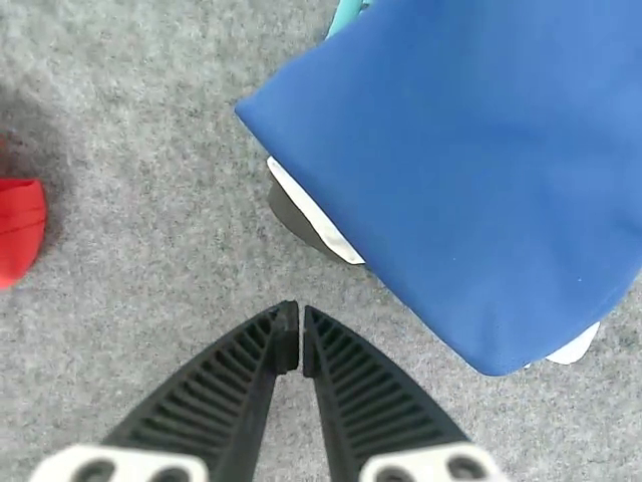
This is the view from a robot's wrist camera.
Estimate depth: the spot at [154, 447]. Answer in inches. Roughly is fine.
About 3 inches from the camera.
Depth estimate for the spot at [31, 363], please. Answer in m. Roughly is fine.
Somewhere near 0.22 metres.
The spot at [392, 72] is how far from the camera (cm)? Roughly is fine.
I'd say 16 centimetres.
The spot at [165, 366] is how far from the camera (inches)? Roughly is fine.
9 inches.
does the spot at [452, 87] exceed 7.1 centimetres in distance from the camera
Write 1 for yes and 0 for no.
1
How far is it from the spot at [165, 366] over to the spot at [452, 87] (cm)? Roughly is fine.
Best guess: 18 centimetres.
